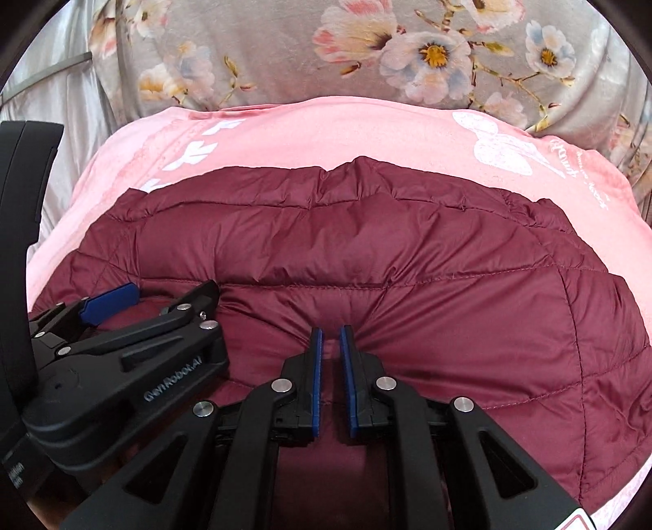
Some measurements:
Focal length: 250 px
Input: how far the maroon quilted puffer jacket located at <408, 265> from pixel <341, 107>
Output: 17.7 in
Input: Is the pink printed sheet located at <346, 135> or the maroon quilted puffer jacket located at <408, 265> the nearer one?
Output: the maroon quilted puffer jacket
Input: How distant is the grey floral bedcover located at <306, 61> from the pink printed sheet located at <346, 135>?
Output: 10.1 in
Input: What depth would a depth sensor at the camera report for the grey floral bedcover located at <306, 61>?
Output: 16.0 in
Input: Estimate, in the real 3D scene, the distance from pixel <163, 391> to pixel <529, 308>.
Output: 6.5 in
Input: closer to camera: pixel <320, 111> or pixel <331, 379>?
Output: pixel <331, 379>
Input: Estimate how far from the lens pixel <227, 409> is.
Output: 2.7 in
Input: Find the depth of pixel <341, 107>.
Output: 16.9 in
